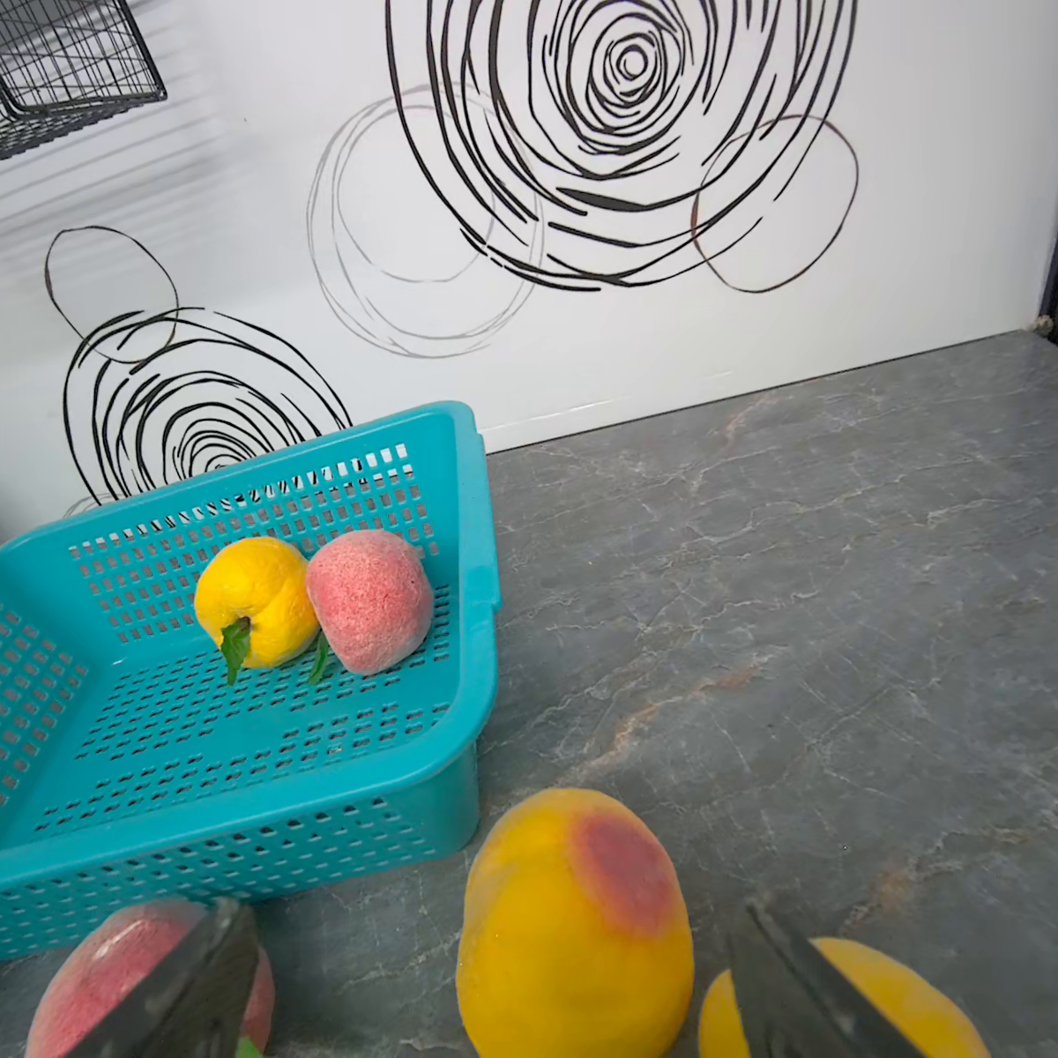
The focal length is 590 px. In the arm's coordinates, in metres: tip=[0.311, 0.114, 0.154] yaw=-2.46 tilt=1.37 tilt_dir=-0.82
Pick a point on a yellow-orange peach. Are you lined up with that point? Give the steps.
Yellow-orange peach: at (572, 924)
Spot straight below the gripper: (620, 1037)
Offset right in the picture ≈ -0.008 m
Offset up in the picture ≈ 0.021 m
Picture right, in the arm's axes = (cos(yaw), sin(yaw)) = (cos(-2.46), sin(-2.46)) = (-0.777, -0.630)
Picture up, in the arm's axes = (-sin(yaw), cos(yaw)) = (0.630, -0.777)
Move = offset right * picture right + offset up * picture up = -0.008 * (-0.777, -0.630) + 0.021 * (0.630, -0.777) = (0.019, -0.011) m
Goal = tip + move = (0.311, 0.114) + (0.019, -0.011) = (0.330, 0.103) m
Distance to move = sqrt(0.019^2 + (-0.011)^2) = 0.022 m
Lined up (within 0.02 m)? 0.022 >= 0.02, so no
